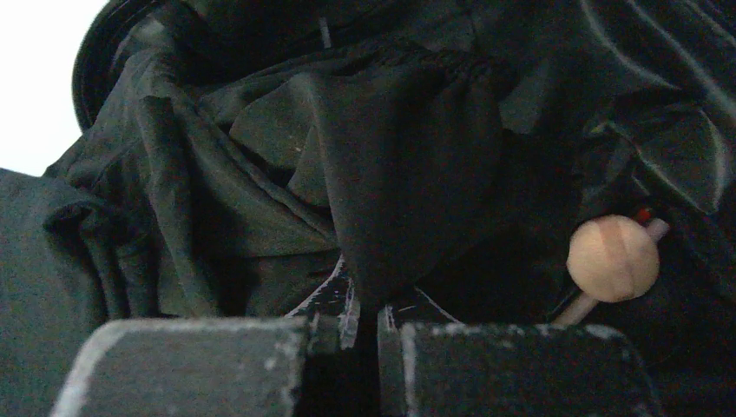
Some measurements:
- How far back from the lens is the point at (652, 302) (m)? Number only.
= 0.244
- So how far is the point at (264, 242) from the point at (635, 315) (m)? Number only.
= 0.244
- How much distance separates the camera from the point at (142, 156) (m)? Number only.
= 0.197
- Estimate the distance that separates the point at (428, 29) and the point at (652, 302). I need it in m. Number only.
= 0.261
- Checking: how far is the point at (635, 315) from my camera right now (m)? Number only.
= 0.246
